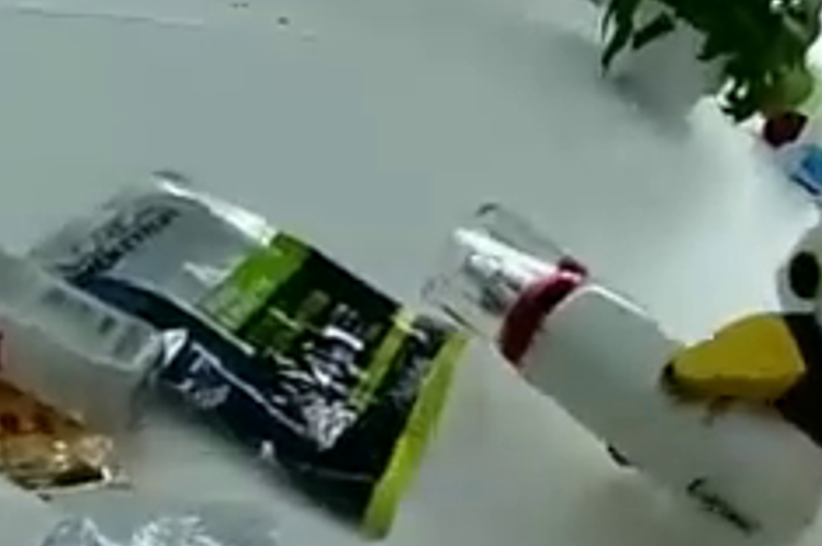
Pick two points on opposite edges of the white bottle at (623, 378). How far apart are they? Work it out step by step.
Physical size: about 16.6 cm
Edges: (455, 248), (807, 520)
Size in the image = sqrt((807 - 455)^2 + (520 - 248)^2) = 445 px
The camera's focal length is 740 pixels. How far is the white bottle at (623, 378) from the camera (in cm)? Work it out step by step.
Depth = focal length * physical size / size in the image = 740 * 16.6 / 445 = 27.6 cm
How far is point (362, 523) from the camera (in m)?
0.22
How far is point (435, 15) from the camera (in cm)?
79.3
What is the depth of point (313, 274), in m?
0.30
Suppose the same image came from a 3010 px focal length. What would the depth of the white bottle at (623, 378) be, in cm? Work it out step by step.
Depth = focal length * physical size / size in the image = 3010 * 16.6 / 445 = 112.3 cm
